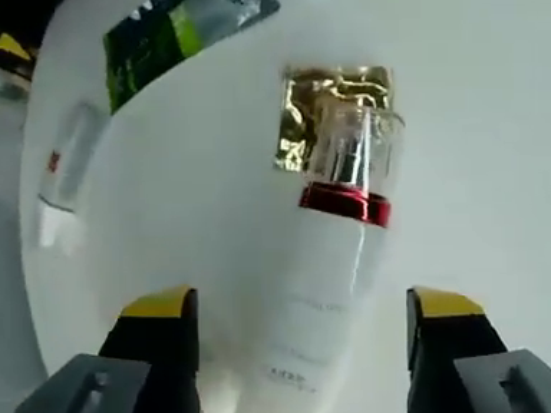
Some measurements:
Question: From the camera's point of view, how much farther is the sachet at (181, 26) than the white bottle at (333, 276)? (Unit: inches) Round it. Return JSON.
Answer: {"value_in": 4}

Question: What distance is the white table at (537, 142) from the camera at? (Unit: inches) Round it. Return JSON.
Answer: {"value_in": 5}

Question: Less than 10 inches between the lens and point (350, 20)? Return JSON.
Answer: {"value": true}

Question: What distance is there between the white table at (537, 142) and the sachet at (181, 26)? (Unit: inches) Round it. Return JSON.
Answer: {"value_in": 11}

